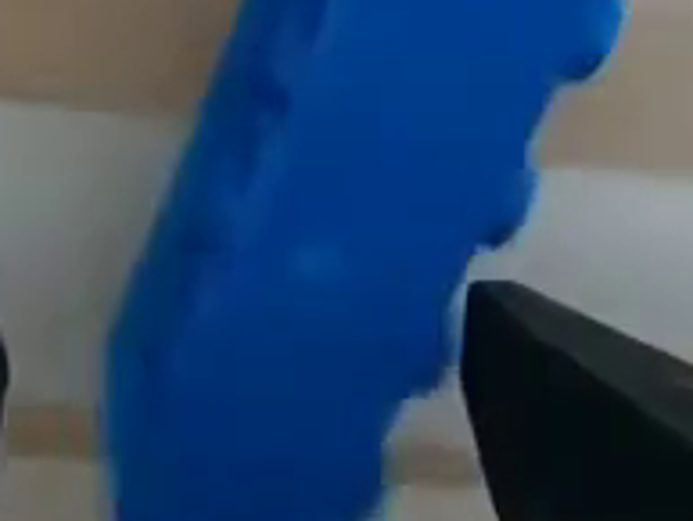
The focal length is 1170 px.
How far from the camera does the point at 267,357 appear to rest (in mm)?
108

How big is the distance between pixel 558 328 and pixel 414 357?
1.6cm

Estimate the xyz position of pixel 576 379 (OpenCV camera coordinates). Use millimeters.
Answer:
(16, 8, 91)

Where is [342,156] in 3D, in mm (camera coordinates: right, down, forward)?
(-1, -9, 102)

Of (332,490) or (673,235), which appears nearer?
(332,490)

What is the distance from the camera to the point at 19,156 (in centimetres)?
12.2

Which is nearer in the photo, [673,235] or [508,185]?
[508,185]

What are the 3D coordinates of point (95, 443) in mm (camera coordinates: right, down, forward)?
(-31, 22, 142)

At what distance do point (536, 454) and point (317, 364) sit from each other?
0.022 metres

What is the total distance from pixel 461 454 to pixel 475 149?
0.060 m

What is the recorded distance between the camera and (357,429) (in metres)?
0.113

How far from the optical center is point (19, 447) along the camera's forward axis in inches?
5.49

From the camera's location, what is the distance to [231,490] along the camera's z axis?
0.113 meters

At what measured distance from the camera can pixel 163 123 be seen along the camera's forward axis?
0.408 ft

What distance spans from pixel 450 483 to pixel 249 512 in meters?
0.046

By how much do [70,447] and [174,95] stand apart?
0.153 ft

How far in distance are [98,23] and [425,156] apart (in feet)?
0.126

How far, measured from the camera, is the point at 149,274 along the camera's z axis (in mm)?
121

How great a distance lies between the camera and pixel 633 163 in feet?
0.456

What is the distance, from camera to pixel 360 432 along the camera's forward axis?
0.113 meters
